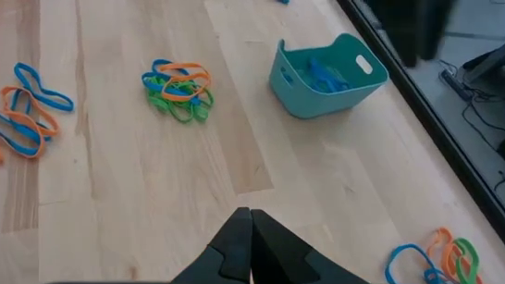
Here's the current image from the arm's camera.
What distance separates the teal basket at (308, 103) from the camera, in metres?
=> 0.37 m.
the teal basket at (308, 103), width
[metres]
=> About 0.17 m, judging by the image.
